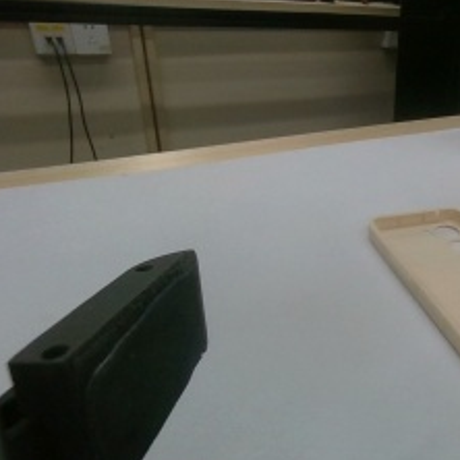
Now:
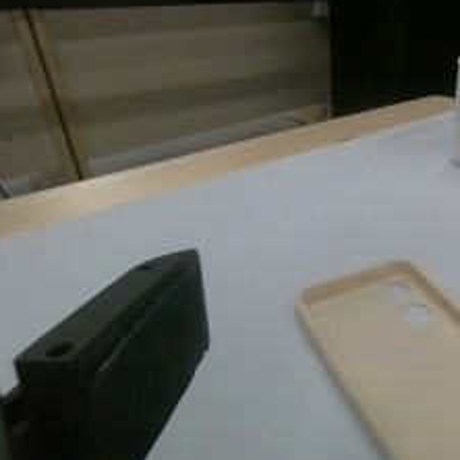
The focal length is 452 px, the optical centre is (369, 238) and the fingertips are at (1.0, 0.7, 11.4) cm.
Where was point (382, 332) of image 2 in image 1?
[435, 253]
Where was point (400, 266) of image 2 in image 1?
[452, 213]
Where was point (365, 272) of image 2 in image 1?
[424, 214]
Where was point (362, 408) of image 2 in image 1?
[425, 297]
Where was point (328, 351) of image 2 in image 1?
[394, 255]
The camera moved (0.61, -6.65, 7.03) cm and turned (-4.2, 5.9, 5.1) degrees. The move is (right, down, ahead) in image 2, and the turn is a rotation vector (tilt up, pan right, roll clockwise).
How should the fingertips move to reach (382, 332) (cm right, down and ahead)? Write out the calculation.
Match in image 1: (435, 253)
Lens distortion: small
Without the rotation = (435, 253) rotated by (4.2, -5.9, -5.1) degrees = (388, 216)
Disparity in y = 216 - 332 = -116 px
Pixels from centre = 216 - 238 = -22 px
Depth = (focal length * move down - pixels from centre * move ahead) / disparity = (452 * (-6.65) - (-22) * 7.03) / (-116) = (-3005.8 - (-154.66)) / (-116) = -2851.14 / (-116) = 24.6 cm
Right of the camera = (x - centre x) * depth / focal length = (382 - 369) * 24.6 / 452 = 0.7 cm
Down from the camera = (y - centre y) * depth / focal length = (332 - 238) * 24.6 / 452 = 5.1 cm
Offset = (right, down, depth) - fingertips = (0.7, 5.1, 24.6) - (1.0, 0.7, 11.4) = (-0.3, 4.4, 13.2) cm
Between the fingers? no
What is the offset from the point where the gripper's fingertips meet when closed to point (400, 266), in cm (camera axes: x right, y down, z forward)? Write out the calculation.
Match in image 1: (452, 213)
Lens distortion: small
Without the rotation = (452, 213) rotated by (4.2, -5.9, -5.1) degrees = (401, 175)
Disparity in y = 175 - 266 = -91 px
Pixels from centre = 175 - 238 = -63 px
Depth = (focal length * move down - pixels from centre * move ahead) / disparity = (452 * (-6.65) - (-63) * 7.03) / (-91) = (-3005.8 - (-442.89)) / (-91) = -2562.91 / (-91) = 28.2 cm
Right of the camera = (x - centre x) * depth / focal length = (400 - 369) * 28.2 / 452 = 1.9 cm
Down from the camera = (y - centre y) * depth / focal length = (266 - 238) * 28.2 / 452 = 1.7 cm
Offset = (right, down, depth) - fingertips = (1.9, 1.7, 28.2) - (1.0, 0.7, 11.4) = (0.9, 1.0, 16.8) cm
Between the fingers? no
